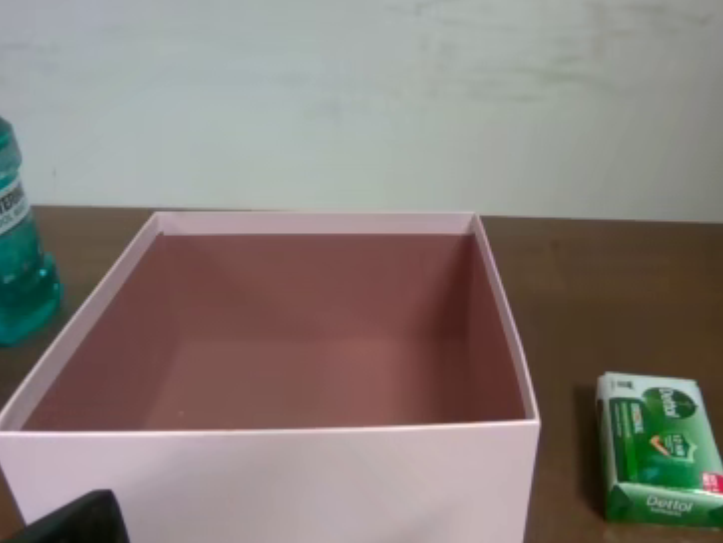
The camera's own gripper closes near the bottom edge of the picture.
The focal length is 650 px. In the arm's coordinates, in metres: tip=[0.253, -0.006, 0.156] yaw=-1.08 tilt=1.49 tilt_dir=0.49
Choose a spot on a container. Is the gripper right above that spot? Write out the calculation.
Container: at (276, 388)
Spot straight below the gripper: below the image
Offset right in the image ≈ -0.094 m
Offset up in the image ≈ 0.245 m
Image right, in the arm's axes = (cos(yaw), sin(yaw)) = (cos(-1.08), sin(-1.08)) = (0.471, -0.882)
Image up, in the arm's axes = (-sin(yaw), cos(yaw)) = (0.882, 0.471)
Move = offset right * image right + offset up * image up = -0.094 * (0.471, -0.882) + 0.245 * (0.882, 0.471) = (0.172, 0.198) m
Goal = tip + move = (0.253, -0.006) + (0.172, 0.198) = (0.425, 0.192) m
Distance to move = sqrt(0.172^2 + 0.198^2) = 0.262 m
Lined up (within 0.02 m)? 0.262 >= 0.02, so no
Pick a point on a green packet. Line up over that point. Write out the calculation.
Green packet: at (664, 464)
Spot straight below the gripper: below the image
Offset right in the image ≈ 0.110 m
Offset up in the image ≈ 0.162 m
Image right, in the arm's axes = (cos(yaw), sin(yaw)) = (cos(-1.08), sin(-1.08)) = (0.471, -0.882)
Image up, in the arm's axes = (-sin(yaw), cos(yaw)) = (0.882, 0.471)
Move = offset right * image right + offset up * image up = 0.110 * (0.471, -0.882) + 0.162 * (0.882, 0.471) = (0.195, -0.021) m
Goal = tip + move = (0.253, -0.006) + (0.195, -0.021) = (0.448, -0.027) m
Distance to move = sqrt(0.195^2 + (-0.021)^2) = 0.196 m
Already lined up (within 0.02 m)? 0.196 >= 0.02, so no
